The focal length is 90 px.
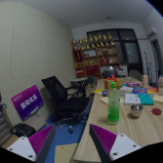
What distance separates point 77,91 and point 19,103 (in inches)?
57.57

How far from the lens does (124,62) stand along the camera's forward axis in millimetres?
2986

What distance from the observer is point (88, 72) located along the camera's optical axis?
123.35 inches

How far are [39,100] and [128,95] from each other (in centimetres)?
139.5

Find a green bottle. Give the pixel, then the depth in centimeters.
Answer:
[114, 104], 35.4 centimeters

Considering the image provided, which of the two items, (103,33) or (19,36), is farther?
(103,33)

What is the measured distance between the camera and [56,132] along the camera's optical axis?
1308mm

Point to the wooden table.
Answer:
(148, 120)

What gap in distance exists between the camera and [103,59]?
3.007 meters

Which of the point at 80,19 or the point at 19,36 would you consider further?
the point at 80,19

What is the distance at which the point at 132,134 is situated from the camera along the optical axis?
10.48 inches

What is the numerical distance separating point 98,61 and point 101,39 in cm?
87.0

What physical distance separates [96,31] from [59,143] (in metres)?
3.661

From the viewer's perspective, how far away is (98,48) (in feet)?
9.769

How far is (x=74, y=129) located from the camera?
1359mm

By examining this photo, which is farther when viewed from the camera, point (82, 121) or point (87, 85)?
point (87, 85)

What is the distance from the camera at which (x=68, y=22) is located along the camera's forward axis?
2.486 meters

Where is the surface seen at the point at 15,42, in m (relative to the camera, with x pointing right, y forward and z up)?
(-0.991, 0.905, 0.663)

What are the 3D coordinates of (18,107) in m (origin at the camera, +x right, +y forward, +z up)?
(-0.901, 0.924, -0.352)
